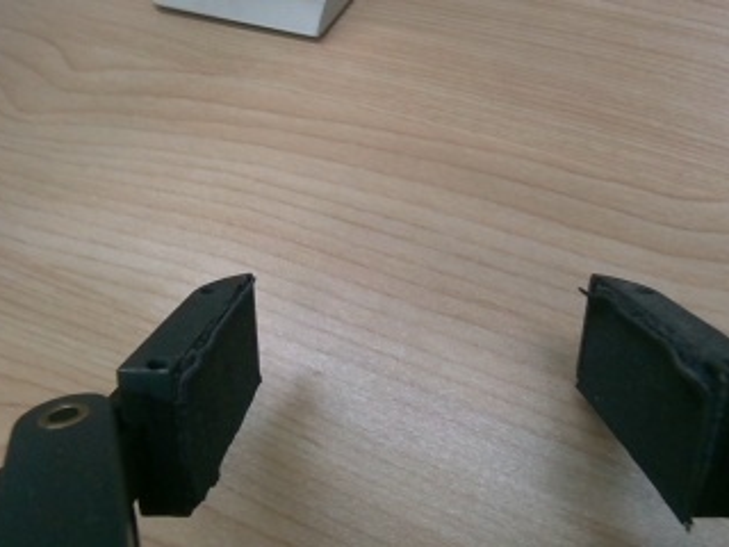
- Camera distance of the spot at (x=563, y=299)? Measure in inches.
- approx. 4.8 inches
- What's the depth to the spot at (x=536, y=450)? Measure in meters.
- approx. 0.105 meters
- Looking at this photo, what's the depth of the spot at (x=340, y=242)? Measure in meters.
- approx. 0.137 meters
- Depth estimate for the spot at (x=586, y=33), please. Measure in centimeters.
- approx. 16.7 centimeters
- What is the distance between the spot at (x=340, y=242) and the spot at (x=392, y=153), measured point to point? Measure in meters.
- approx. 0.034 meters
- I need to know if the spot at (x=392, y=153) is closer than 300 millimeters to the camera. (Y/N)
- Y
